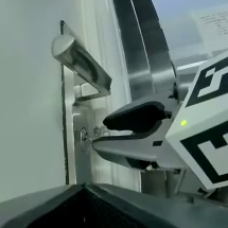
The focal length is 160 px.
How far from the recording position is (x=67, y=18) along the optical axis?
264mm

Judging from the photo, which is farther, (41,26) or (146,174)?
(146,174)

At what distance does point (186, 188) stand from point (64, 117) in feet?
0.545

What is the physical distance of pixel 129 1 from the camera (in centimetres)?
75.2

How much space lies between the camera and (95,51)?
1.039ft

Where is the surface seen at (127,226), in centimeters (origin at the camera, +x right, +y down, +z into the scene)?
(0.9, 5.5, 7.1)

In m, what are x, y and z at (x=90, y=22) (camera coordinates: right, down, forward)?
(-0.047, -0.209, 0.332)

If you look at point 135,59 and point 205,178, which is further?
point 135,59

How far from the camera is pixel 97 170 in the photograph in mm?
266

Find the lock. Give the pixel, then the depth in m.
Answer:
(82, 136), 0.236 m

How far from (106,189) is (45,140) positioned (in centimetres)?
10.8

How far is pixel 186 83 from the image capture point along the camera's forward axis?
0.146 meters

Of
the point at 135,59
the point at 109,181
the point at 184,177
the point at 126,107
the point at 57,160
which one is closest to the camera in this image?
the point at 184,177

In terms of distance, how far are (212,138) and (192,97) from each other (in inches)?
1.46

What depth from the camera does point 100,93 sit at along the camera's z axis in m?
0.231

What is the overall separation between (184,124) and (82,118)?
170 mm

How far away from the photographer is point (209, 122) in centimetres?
8.7

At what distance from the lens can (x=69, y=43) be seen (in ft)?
0.394
